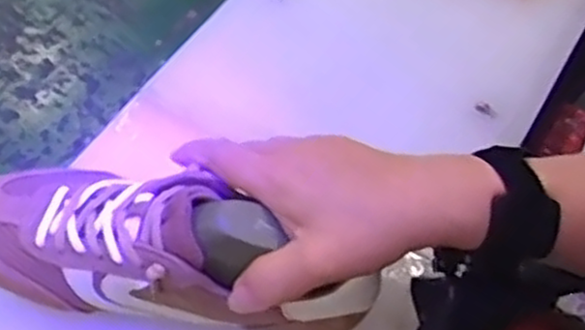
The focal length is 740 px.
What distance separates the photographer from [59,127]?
570 millimetres

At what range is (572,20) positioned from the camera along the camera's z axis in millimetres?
624

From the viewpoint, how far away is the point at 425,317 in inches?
16.26

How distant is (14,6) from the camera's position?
0.643 metres

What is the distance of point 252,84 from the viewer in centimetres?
56.4

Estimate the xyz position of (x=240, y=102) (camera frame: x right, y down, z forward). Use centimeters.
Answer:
(-4.0, -4.8, 55.5)

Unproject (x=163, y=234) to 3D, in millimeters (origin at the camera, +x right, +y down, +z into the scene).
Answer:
(-69, 36, 392)

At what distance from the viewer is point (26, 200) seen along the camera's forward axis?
1.422ft

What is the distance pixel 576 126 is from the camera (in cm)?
90.2

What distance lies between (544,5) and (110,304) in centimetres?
42.4

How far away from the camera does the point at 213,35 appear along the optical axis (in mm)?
559

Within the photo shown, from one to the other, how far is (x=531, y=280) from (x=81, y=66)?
384 mm

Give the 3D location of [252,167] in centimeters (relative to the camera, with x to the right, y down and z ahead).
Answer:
(-2.2, 0.1, 40.5)

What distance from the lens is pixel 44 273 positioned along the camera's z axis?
16.41 inches
